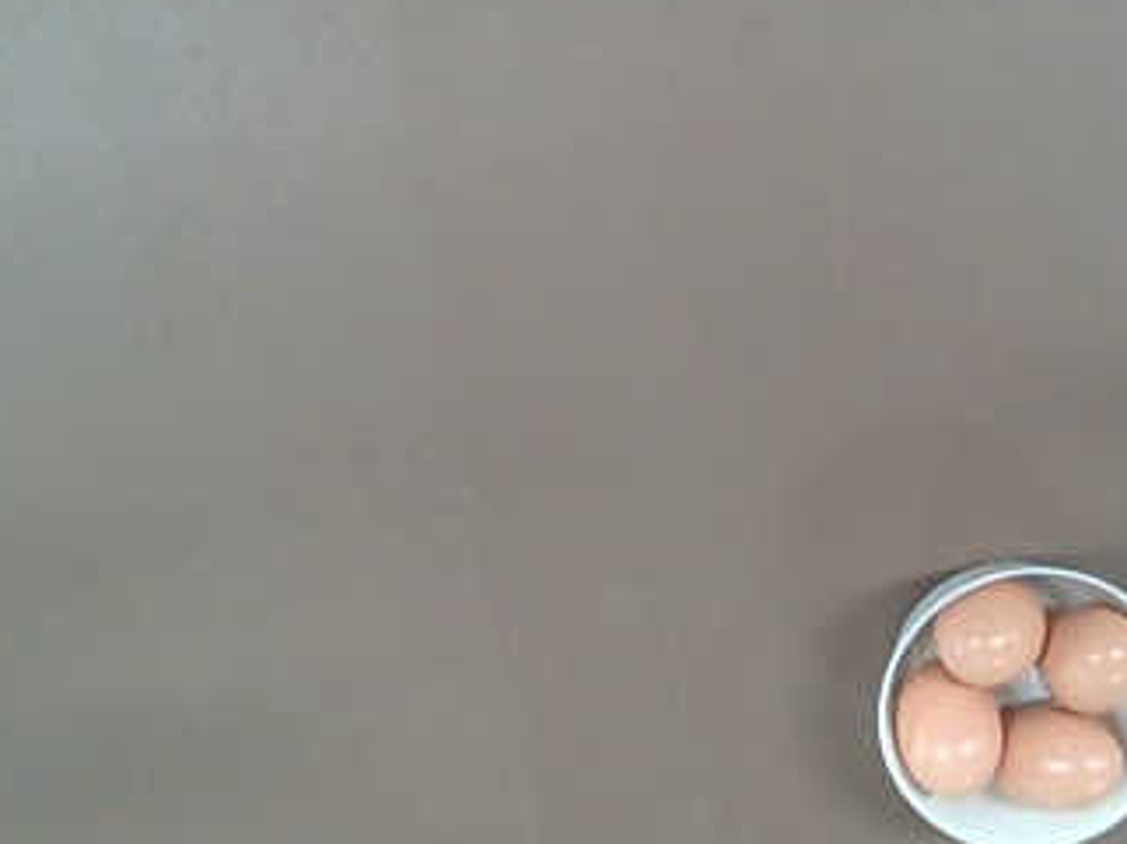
Question: Suppose a toy car drives from the bowl seen at x=985, y=821 straight to the photo's left side. Does it have to cross the middle of the photo?
[A] no
[B] yes
Answer: B

Question: If I push the bowl seen at x=985, y=821 from its right side, will it move toward the centre or away from the centre of the photo?
[A] toward the centre
[B] away from the centre
Answer: A

